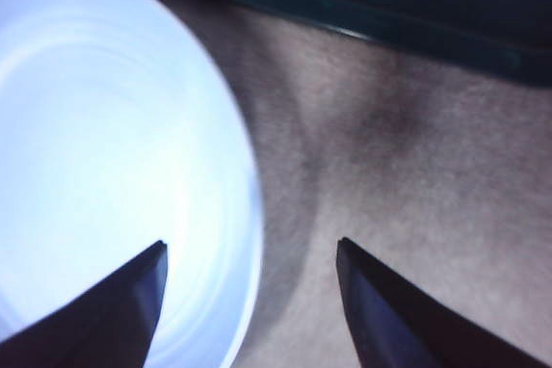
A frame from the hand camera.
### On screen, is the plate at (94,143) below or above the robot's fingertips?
above

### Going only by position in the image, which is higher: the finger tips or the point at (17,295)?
the finger tips

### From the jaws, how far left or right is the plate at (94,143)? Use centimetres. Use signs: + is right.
-7.1

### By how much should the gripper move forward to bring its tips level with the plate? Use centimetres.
7.8

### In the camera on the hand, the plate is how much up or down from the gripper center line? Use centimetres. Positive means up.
0.4

